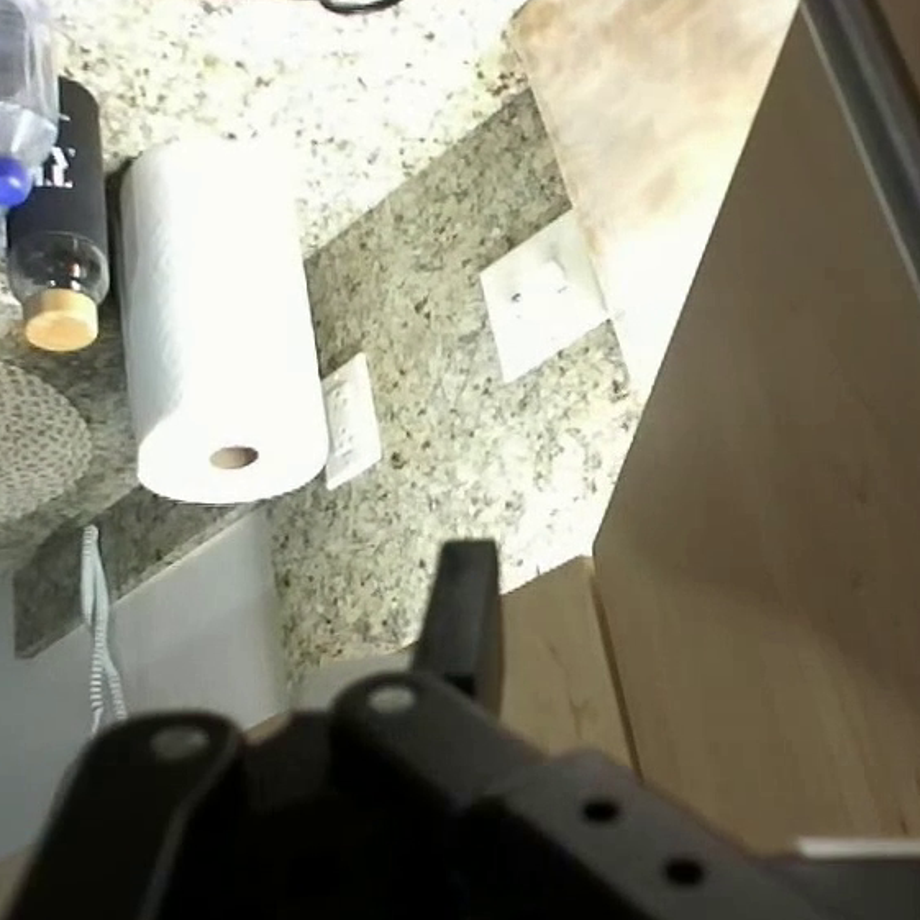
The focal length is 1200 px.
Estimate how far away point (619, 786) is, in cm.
9.4
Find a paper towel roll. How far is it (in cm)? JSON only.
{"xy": [227, 396], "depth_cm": 97.0}
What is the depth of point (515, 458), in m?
1.01
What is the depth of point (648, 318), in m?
0.90
